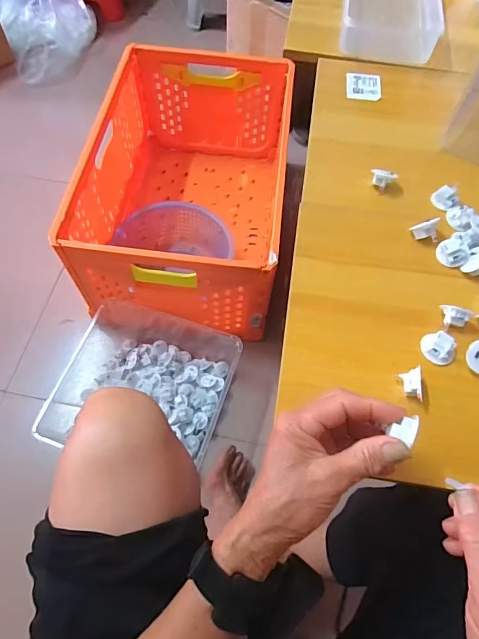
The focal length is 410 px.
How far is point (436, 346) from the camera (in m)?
0.39
